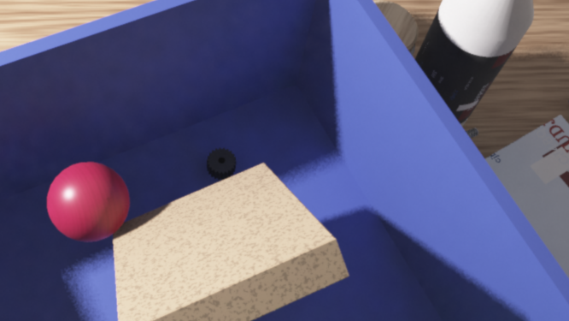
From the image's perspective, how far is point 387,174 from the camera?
561 mm

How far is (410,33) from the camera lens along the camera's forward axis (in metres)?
0.58

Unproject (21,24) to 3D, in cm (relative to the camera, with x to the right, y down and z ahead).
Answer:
(-24.7, -12.8, 66.2)

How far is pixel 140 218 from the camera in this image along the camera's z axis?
20.23 inches

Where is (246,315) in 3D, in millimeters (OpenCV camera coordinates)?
(-20, 82, 373)

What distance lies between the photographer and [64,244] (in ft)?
1.85

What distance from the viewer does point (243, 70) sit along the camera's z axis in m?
0.59

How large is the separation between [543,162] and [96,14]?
0.44 metres

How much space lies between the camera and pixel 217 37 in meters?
0.53

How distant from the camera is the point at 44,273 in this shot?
55.2 cm

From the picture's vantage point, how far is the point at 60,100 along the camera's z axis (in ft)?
1.65

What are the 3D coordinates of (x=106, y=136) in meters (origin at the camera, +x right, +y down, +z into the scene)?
(-0.145, -0.020, 0.574)

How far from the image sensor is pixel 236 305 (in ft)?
1.22
